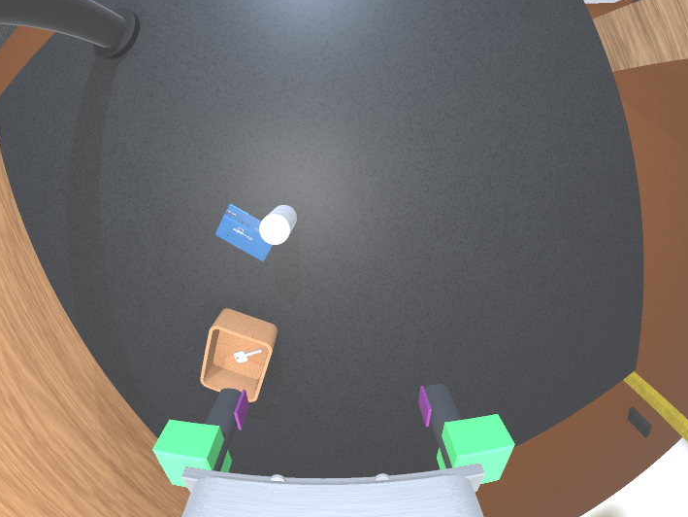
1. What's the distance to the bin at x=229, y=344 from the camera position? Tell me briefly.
Roughly 20.5 in from the viewpoint.
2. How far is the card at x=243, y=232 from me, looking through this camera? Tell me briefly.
Around 18.5 in.
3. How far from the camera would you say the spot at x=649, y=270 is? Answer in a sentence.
The spot at x=649, y=270 sits about 53.4 in away.
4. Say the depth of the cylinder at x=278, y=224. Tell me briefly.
About 15.1 in from the camera.
